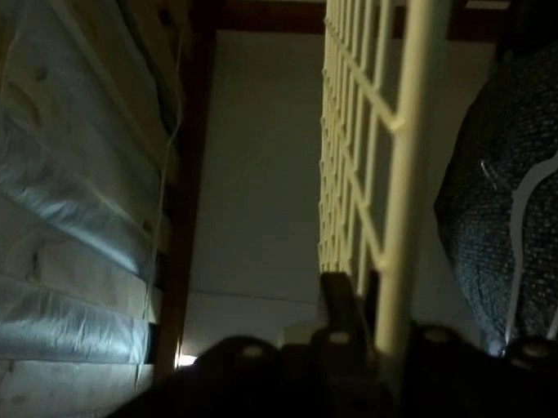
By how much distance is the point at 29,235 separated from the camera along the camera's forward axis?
2.126 feet

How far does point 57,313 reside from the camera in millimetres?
748

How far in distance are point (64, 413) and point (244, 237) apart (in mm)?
752

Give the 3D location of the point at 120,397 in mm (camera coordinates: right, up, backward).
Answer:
(-298, -355, -1093)

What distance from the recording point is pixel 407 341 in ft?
0.39

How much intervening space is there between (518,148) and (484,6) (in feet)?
2.86

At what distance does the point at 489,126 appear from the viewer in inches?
35.10

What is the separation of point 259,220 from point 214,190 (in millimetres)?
137

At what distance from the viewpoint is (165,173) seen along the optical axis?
132.7 cm

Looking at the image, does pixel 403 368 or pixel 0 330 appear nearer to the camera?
pixel 403 368

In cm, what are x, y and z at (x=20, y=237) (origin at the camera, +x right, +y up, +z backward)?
(-27.8, -3.0, -62.9)

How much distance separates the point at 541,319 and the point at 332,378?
2.160 ft

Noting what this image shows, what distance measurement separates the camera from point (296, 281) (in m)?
1.47

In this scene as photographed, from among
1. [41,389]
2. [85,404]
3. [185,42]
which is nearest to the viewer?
[41,389]

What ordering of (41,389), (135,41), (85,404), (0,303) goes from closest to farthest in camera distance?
(0,303), (41,389), (85,404), (135,41)

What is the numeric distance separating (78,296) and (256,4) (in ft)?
3.33

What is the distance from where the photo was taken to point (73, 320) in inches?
32.05

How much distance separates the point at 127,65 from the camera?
3.244ft

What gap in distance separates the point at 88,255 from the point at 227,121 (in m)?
0.78

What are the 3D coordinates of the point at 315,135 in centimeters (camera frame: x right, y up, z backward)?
(9.2, 18.6, -155.7)

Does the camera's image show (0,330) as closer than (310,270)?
Yes

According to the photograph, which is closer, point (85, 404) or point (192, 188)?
point (85, 404)

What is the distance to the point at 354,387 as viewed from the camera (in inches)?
3.96
